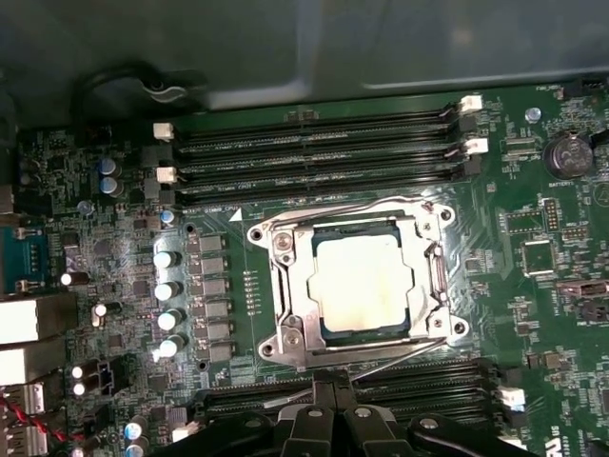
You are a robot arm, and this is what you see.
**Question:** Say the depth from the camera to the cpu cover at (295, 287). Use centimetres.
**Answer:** Looks like 17.8 centimetres.

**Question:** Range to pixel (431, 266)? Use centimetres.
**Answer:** The camera is 18.1 centimetres from pixel (431, 266).

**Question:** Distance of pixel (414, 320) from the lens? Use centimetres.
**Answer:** Its depth is about 17.8 centimetres.

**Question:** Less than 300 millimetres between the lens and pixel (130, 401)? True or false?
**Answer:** true

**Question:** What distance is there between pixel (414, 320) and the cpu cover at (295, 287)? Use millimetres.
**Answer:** approx 58 millimetres

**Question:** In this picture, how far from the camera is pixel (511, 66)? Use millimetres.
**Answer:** Pixel (511, 66) sits about 175 millimetres away.

